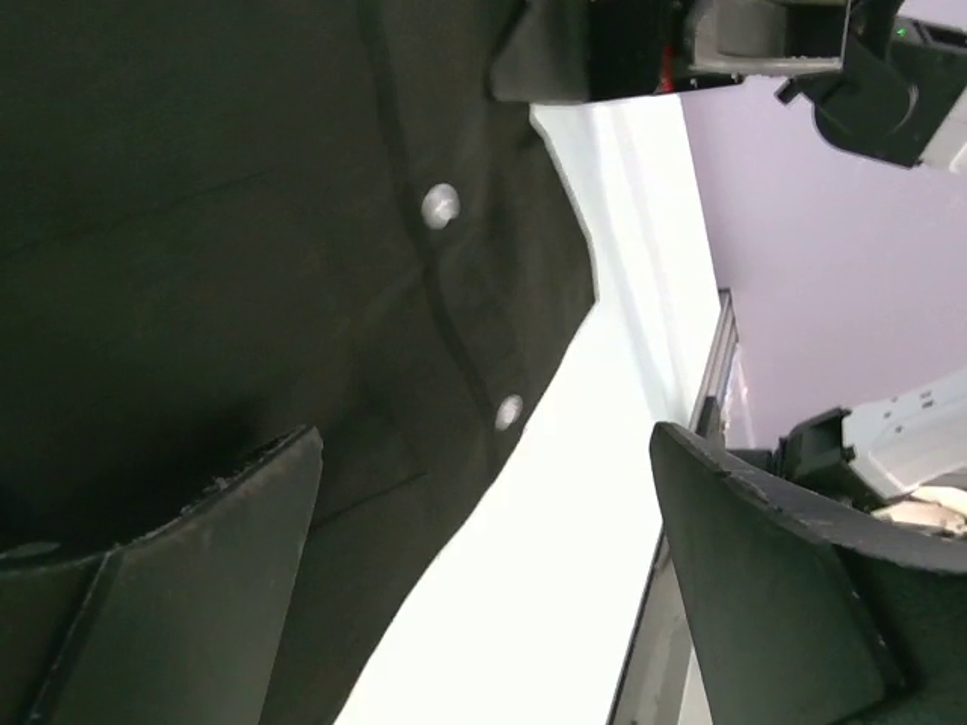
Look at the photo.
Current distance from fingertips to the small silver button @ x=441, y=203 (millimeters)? around 96 millimetres
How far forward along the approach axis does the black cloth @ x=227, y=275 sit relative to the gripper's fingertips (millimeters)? around 25 millimetres
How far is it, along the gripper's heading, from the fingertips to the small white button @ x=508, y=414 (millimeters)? around 62 millimetres
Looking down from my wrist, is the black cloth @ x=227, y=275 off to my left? yes
